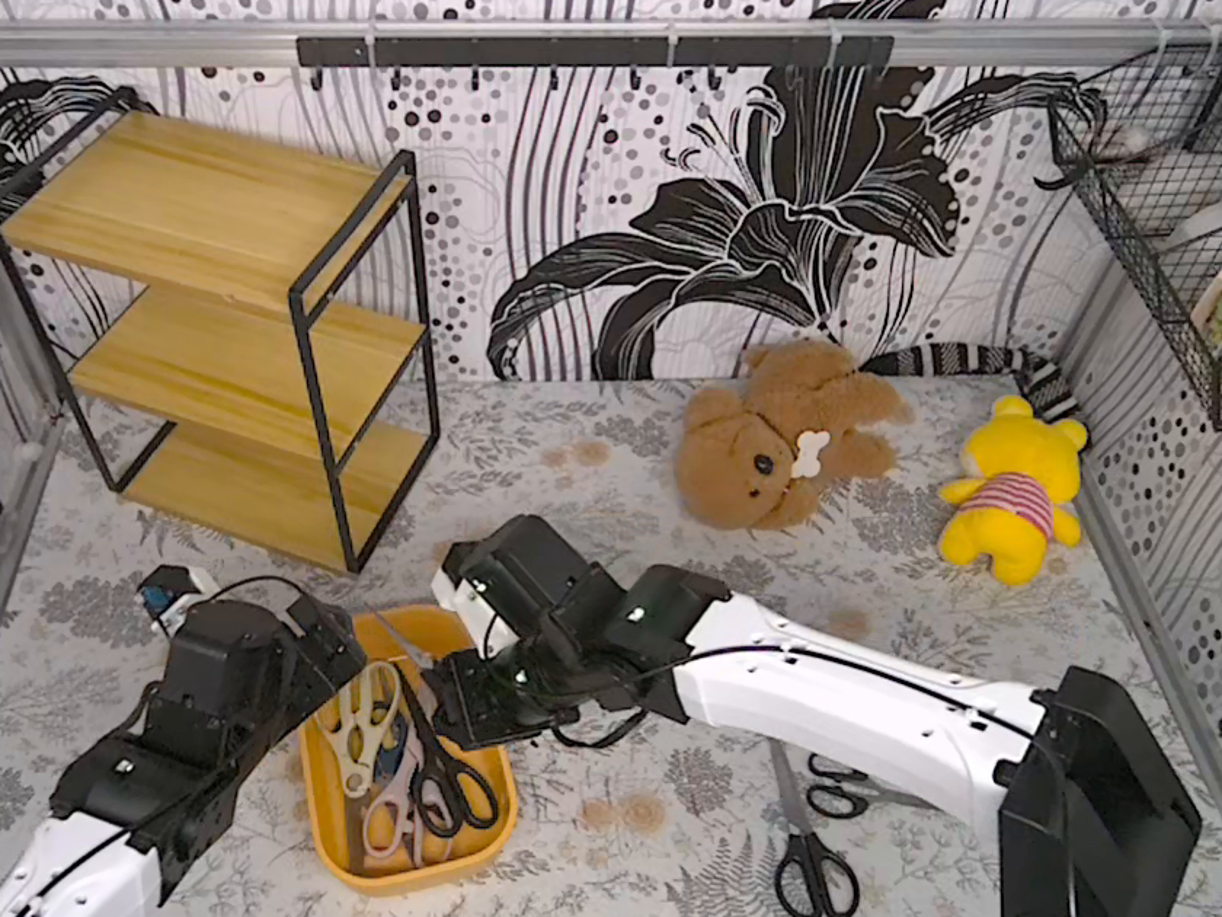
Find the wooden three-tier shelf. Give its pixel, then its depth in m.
(220, 306), 0.813 m
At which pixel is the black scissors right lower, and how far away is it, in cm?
(812, 879), 87.3 cm
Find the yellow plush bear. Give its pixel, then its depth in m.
(1026, 470), 1.051 m
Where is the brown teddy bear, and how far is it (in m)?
(757, 456), 1.033 m
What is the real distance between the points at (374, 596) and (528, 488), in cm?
20.8
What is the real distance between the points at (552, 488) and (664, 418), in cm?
16.7
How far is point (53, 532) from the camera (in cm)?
111.2
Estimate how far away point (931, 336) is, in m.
1.233
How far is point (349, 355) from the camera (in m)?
1.024
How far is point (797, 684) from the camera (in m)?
0.546
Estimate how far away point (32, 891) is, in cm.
51.4
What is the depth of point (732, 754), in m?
0.946
